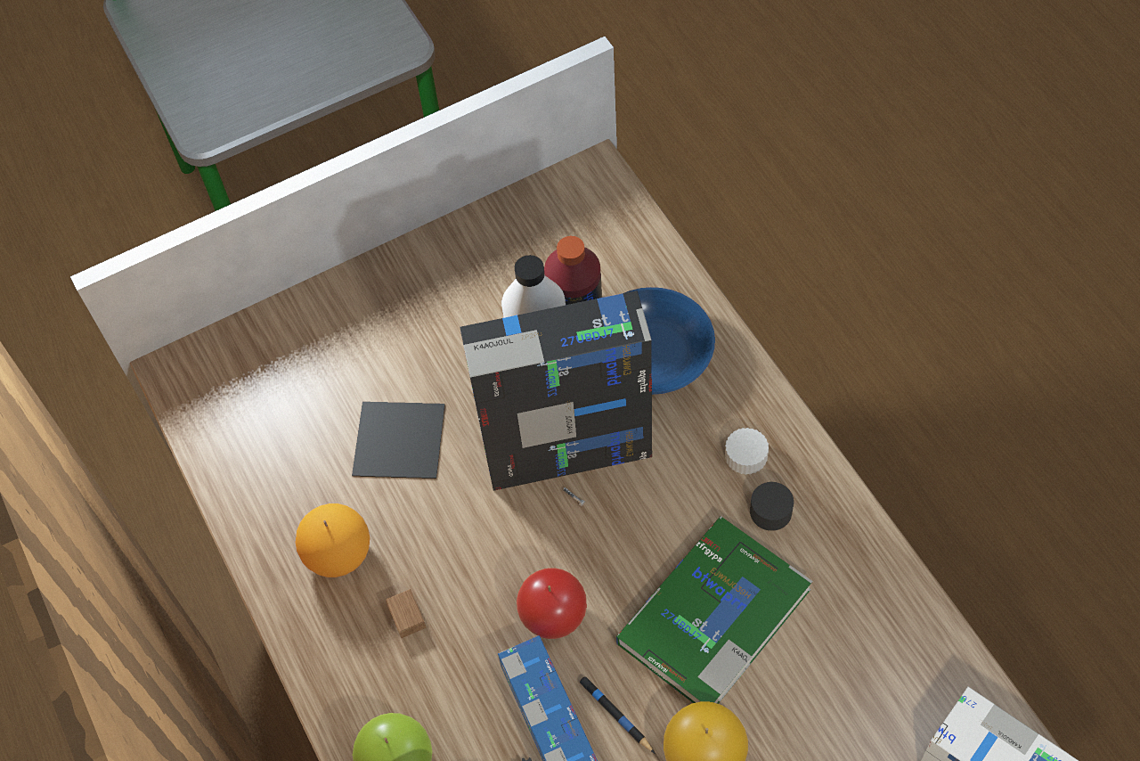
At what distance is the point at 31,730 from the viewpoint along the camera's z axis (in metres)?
2.408

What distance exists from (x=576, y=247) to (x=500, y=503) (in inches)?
11.32

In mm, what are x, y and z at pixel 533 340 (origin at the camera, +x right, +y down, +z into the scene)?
(-34, -38, 1478)

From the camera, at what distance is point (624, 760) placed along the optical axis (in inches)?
59.45

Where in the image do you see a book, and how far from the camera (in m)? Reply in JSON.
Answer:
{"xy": [714, 613], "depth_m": 1.560}

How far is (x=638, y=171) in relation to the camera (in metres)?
2.910

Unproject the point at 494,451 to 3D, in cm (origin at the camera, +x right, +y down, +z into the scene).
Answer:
(-7.7, 7.3, 159.3)

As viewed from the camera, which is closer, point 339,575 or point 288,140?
point 339,575

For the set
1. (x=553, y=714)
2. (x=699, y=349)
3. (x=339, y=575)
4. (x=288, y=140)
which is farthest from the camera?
(x=288, y=140)

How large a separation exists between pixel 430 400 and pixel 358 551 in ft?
0.714

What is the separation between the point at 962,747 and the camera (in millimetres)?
1415

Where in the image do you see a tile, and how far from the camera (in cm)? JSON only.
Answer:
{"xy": [398, 440], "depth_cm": 170.2}

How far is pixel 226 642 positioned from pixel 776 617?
3.929 feet

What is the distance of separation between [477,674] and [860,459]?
118.0cm

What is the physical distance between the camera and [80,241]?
2889 mm

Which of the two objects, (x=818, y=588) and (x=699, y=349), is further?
(x=699, y=349)

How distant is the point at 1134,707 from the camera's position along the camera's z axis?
234.2cm

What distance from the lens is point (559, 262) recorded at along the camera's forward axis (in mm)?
1679

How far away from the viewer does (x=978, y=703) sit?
1435mm
